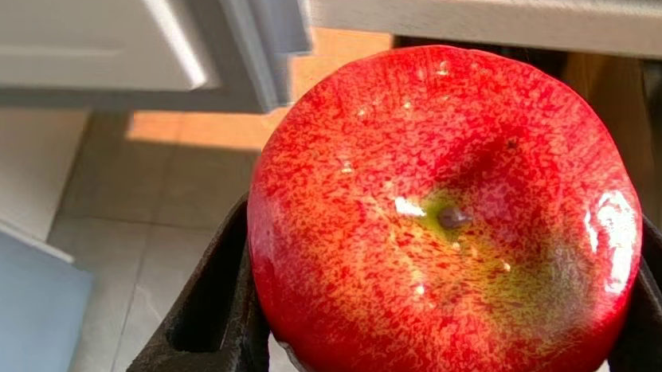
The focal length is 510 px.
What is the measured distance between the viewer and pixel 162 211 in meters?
1.26

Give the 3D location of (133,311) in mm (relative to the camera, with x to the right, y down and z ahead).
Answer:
(-433, 280, 1172)

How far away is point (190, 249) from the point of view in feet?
3.97

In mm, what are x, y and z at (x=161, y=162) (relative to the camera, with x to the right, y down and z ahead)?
(-409, -56, 1311)

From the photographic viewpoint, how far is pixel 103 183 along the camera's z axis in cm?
129.7

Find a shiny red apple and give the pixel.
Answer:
(441, 237)

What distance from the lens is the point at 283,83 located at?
37.2 centimetres

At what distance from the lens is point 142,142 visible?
1335 millimetres

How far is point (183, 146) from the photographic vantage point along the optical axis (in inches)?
52.16

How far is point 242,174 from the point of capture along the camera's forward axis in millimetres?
1276

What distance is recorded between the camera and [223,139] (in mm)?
1323
